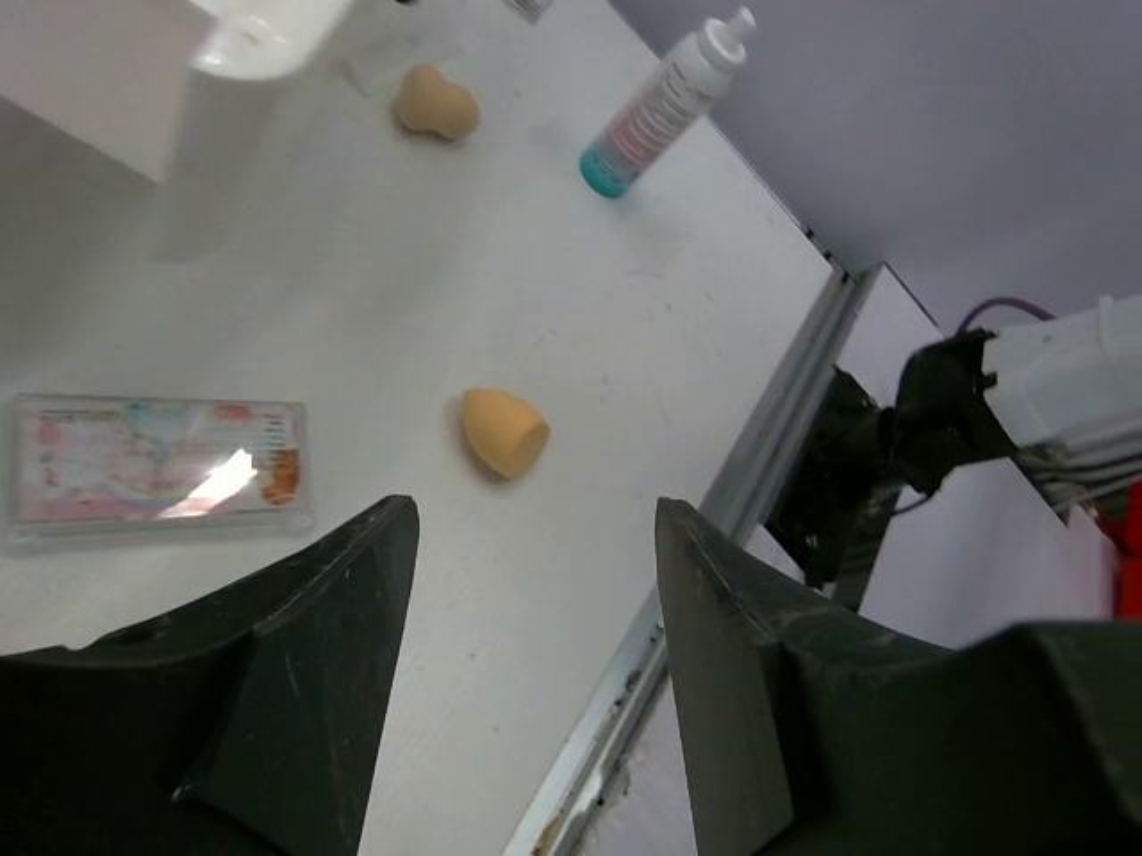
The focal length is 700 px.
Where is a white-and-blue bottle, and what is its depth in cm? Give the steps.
Pixel: (700, 66)
Endpoints: (650, 79), (693, 122)
Apparent span = sqrt((693 - 650)^2 + (122 - 79)^2) = 61 px
True span ≈ 4.0 cm
Depth = focal length * true span / apparent span = 700 * 4.0 / 61 = 45.9 cm
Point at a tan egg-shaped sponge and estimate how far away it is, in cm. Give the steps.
Pixel: (505, 428)
Endpoints: (464, 396), (537, 459)
Apparent span = sqrt((537 - 464)^2 + (459 - 396)^2) = 96 px
True span ≈ 5.4 cm
Depth = focal length * true span / apparent span = 700 * 5.4 / 96 = 39.4 cm
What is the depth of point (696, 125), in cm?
64.7
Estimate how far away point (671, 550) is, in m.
0.124
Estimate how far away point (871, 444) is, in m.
0.513
